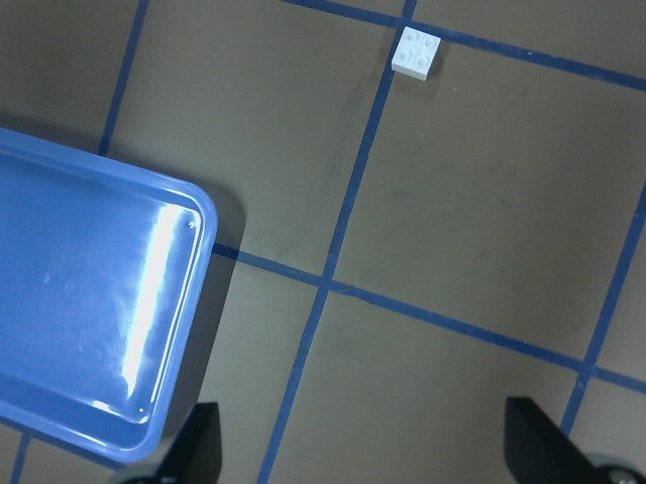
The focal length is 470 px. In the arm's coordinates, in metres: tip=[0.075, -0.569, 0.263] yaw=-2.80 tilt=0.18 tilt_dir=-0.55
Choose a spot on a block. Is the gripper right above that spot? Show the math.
Block: pixel (416, 50)
Spot straight below the gripper: (376, 317)
Offset right in the picture ≈ 0.040 m
Offset up in the picture ≈ 0.227 m
Picture right, in the arm's axes = (cos(yaw), sin(yaw)) = (cos(-2.80), sin(-2.80)) = (-0.942, -0.335)
Picture up, in the arm's axes = (-sin(yaw), cos(yaw)) = (0.335, -0.942)
Move = offset right × picture right + offset up × picture up = 0.040 × (-0.942, -0.335) + 0.227 × (0.335, -0.942) = (0.038, -0.227) m
Goal = tip + move = (0.075, -0.569) + (0.038, -0.227) = (0.113, -0.796) m
Length of the move = √(0.038² + (-0.227)²) = 0.230 m
Lined up (within 0.02 m)? 0.230 ≥ 0.02, so no
